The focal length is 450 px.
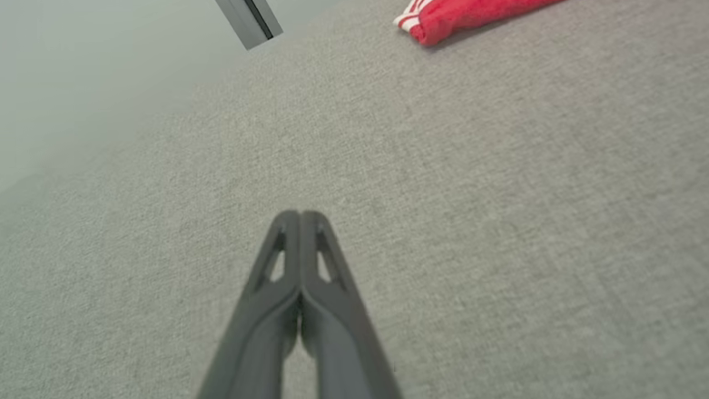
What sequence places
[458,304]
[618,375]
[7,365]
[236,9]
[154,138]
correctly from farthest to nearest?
[236,9]
[154,138]
[7,365]
[458,304]
[618,375]

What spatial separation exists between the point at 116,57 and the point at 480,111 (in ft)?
2.19

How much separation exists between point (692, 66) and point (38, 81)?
2.740 feet

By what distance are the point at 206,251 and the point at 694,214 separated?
192 mm

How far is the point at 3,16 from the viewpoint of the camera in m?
0.61

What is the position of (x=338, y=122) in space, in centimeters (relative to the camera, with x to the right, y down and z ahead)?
(-0.9, -4.3, 24.3)

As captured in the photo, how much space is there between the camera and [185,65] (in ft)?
2.30

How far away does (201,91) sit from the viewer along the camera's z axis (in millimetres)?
379

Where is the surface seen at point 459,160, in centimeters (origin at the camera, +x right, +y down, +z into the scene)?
(4.3, -1.7, 19.2)

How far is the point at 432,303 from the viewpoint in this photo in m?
0.16

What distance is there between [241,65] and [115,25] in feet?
1.33

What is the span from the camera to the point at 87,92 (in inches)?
27.81

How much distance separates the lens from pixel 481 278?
0.514 ft

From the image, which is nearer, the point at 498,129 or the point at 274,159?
the point at 498,129

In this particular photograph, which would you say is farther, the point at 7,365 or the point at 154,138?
the point at 154,138

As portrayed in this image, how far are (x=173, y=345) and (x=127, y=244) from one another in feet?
0.30

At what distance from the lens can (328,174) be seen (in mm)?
217

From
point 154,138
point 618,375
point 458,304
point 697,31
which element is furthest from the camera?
point 154,138

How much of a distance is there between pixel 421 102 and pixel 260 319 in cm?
17.5

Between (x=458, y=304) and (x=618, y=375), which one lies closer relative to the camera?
(x=618, y=375)

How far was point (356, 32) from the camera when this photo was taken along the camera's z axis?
31.8 centimetres

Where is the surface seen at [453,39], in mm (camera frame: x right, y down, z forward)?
(54, -89, 253)

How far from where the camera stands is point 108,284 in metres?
0.23
